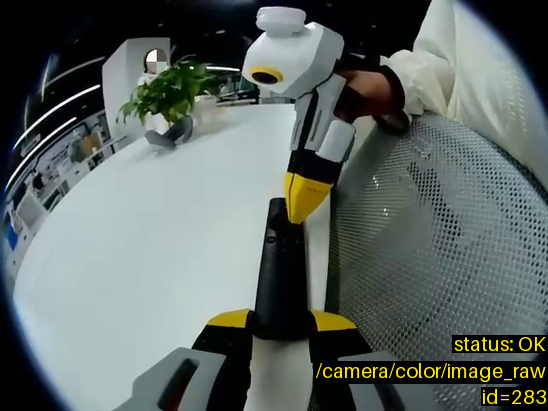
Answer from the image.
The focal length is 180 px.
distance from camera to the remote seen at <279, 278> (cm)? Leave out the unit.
13.2
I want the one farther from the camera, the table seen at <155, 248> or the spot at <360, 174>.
spot at <360, 174>
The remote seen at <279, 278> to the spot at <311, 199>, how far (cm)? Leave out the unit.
6.6
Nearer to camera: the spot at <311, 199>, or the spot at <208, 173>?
spot at <311, 199>
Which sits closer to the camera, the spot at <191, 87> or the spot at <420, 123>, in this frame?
spot at <420, 123>
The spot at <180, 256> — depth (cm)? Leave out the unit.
16.3
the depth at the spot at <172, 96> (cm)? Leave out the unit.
40.5
